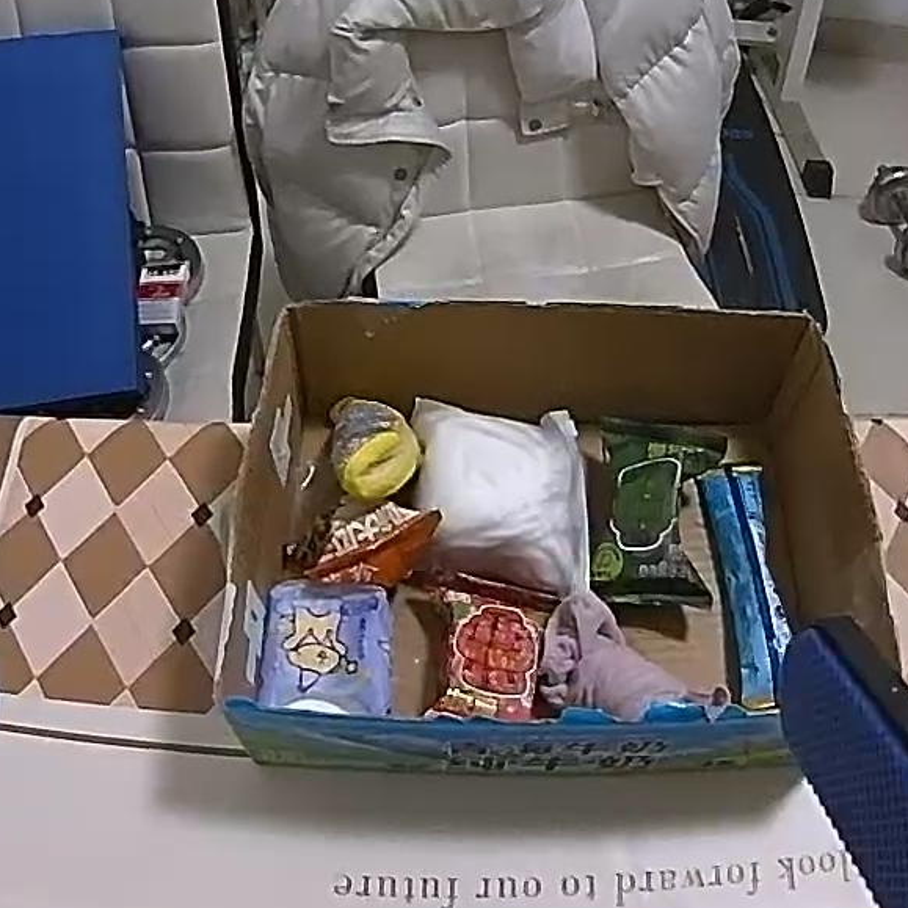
The green pack near 650,461 would end up on which side, right or left, if the picture were turned through 180°?
Answer: Left
If this photo were rotated a quarter turn anticlockwise, which part would the cardboard box near 745,375 end up in, bottom or top?
Answer: Top
Would moving the green pack near 650,461 leftward in the camera view bring it horizontally closer to the white pillow pack near 501,482?
Answer: Yes
